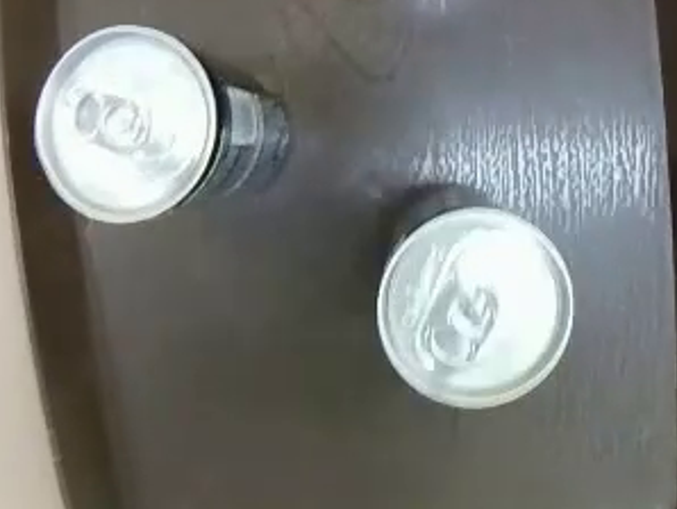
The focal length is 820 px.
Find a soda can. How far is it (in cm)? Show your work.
Location: (473, 312)
Edge pixels: (443, 403), (507, 212)
Size in pixels = √((507 - 443)² + (403 - 212)²) = 201 px
Actual size ≈ 5.4 cm
Distance from the camera = focal length · actual size / size in pixels = 820 · 5.4 / 201 = 22.0 cm
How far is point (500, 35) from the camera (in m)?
0.32
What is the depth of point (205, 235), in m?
0.33
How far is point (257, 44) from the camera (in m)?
0.32
